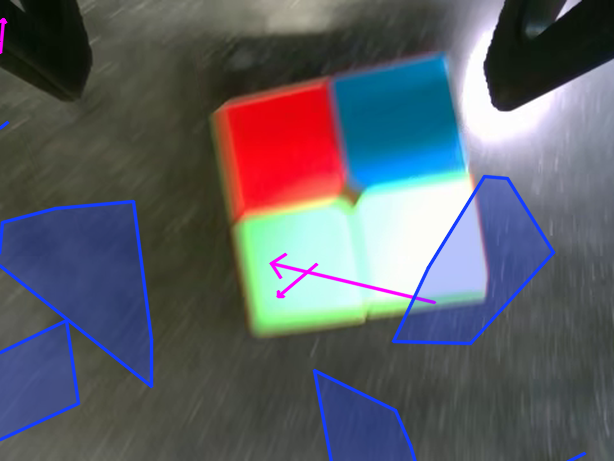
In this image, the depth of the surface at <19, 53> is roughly 7.0 cm.
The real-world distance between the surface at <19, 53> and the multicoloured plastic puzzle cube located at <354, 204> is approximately 6.7 cm.
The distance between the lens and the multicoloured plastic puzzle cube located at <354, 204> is 8.8 cm.
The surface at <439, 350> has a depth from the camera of 13.8 cm.
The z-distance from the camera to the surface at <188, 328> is 14.4 cm.
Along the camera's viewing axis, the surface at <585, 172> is 13.3 cm out.
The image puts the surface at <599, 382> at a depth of 13.5 cm.
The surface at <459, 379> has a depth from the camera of 13.8 cm.
